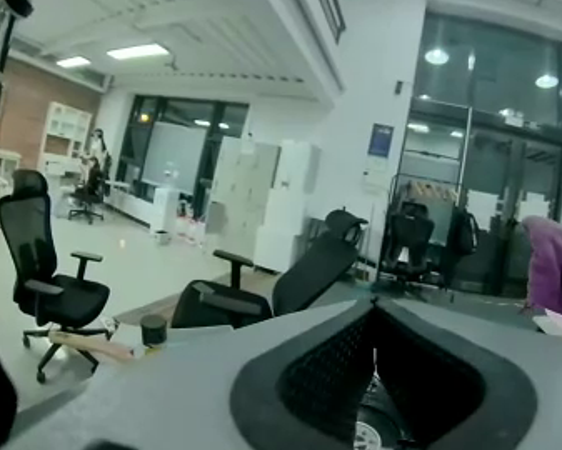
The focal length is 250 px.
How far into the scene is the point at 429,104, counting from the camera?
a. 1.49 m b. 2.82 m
b
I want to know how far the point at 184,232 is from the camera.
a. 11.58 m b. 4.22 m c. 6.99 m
b
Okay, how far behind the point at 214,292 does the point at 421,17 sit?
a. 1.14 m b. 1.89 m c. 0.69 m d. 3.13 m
a
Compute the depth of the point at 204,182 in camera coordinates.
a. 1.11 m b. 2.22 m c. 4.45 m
c
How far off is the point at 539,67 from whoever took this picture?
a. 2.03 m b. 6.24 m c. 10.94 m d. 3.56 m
a
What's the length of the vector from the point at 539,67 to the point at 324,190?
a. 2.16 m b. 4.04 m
b
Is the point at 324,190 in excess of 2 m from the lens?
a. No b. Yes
b
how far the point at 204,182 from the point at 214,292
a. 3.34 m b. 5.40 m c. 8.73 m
a
